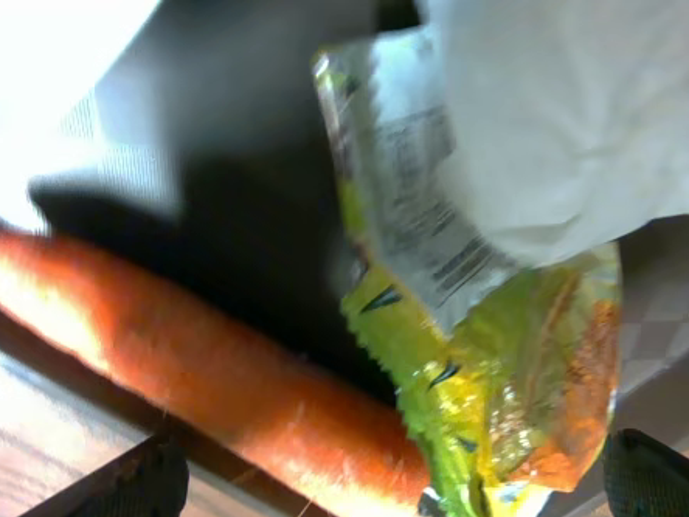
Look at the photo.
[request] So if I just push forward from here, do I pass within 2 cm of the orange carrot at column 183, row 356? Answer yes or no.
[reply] no
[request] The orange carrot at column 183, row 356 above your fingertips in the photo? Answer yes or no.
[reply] yes
